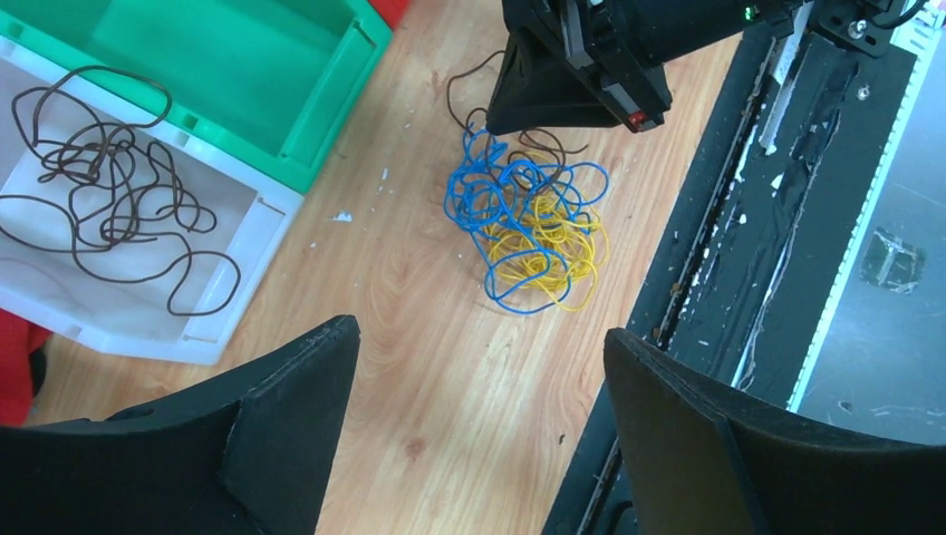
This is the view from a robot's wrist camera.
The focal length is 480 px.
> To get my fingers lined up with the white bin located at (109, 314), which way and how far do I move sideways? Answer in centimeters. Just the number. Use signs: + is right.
-20.8
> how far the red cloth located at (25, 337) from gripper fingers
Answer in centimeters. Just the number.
30.1
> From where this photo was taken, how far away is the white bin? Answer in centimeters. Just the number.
26.5
